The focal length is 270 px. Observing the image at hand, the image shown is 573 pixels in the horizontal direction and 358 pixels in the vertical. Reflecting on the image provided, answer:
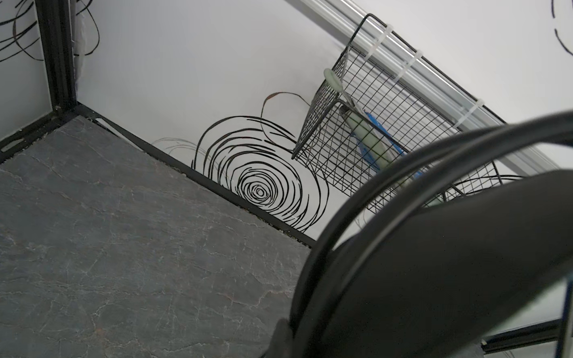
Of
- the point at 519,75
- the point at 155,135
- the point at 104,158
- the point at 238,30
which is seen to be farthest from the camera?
the point at 155,135

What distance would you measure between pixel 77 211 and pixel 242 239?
0.922ft

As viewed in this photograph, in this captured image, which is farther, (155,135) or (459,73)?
(155,135)

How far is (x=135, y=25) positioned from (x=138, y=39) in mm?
21

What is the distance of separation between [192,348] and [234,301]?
3.59 inches

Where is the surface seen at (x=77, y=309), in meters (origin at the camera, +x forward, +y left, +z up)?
(0.393, 0.290, -0.170)

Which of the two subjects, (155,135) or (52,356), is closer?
(52,356)

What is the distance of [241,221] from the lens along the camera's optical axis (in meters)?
0.589

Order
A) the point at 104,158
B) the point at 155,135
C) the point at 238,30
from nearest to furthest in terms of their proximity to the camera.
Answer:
the point at 238,30 → the point at 104,158 → the point at 155,135

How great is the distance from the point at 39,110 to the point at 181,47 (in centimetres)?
32.1

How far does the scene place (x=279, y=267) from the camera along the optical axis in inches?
22.38

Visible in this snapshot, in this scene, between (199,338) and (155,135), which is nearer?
(199,338)

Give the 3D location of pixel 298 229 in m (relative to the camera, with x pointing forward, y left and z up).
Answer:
(0.675, -0.032, -0.117)

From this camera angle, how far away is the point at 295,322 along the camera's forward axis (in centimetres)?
8.3

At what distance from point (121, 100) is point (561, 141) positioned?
0.672 m

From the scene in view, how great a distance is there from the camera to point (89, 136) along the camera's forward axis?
540 millimetres

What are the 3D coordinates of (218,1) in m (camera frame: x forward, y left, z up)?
(0.410, 0.101, 0.250)

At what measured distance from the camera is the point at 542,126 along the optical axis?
0.206ft

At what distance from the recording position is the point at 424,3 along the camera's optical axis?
33.1 cm

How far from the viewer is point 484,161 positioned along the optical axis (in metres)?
0.063

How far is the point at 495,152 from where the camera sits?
0.063m

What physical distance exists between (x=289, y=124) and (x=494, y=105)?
0.327 m

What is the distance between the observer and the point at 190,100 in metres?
0.538
